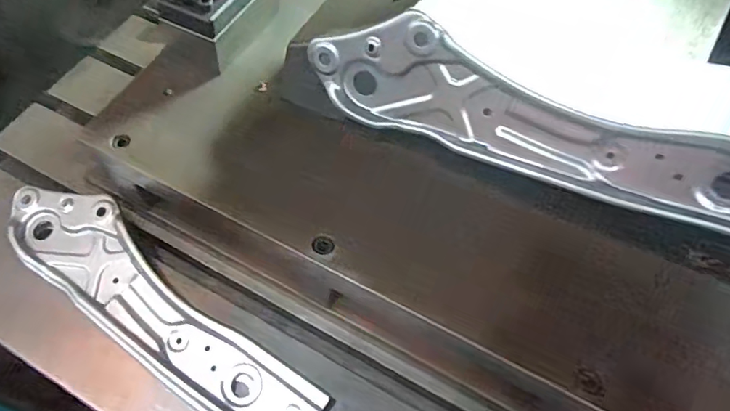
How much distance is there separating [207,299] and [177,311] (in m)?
0.04

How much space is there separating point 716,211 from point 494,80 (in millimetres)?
194

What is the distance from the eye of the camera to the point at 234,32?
1.961 feet

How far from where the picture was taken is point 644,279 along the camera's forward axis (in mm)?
495

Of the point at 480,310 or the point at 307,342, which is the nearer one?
the point at 480,310

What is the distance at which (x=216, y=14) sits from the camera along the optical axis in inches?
20.98

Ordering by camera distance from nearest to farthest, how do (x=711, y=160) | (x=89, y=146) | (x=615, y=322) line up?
(x=711, y=160) → (x=615, y=322) → (x=89, y=146)

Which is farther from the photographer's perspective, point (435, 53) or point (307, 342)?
point (307, 342)

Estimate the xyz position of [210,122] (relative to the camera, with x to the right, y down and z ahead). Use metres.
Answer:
(-0.183, -0.098, 0.594)

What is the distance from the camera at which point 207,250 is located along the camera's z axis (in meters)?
0.60

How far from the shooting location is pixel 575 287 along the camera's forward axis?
1.633 ft

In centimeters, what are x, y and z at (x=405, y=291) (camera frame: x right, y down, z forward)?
(3.9, 8.7, 53.2)

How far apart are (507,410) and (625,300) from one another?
145mm

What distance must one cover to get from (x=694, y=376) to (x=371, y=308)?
11.09 inches

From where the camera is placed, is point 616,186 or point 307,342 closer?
point 616,186

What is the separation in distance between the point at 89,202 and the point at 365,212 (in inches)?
12.93

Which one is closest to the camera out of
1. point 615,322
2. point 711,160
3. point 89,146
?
point 711,160

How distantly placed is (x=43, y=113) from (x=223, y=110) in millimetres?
321

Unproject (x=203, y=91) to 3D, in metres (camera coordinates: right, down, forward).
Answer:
(-0.188, -0.131, 0.585)

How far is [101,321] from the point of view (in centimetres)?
52.4

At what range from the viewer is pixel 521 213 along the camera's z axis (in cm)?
52.1

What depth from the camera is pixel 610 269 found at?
0.50m

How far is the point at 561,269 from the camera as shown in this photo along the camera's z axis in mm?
500
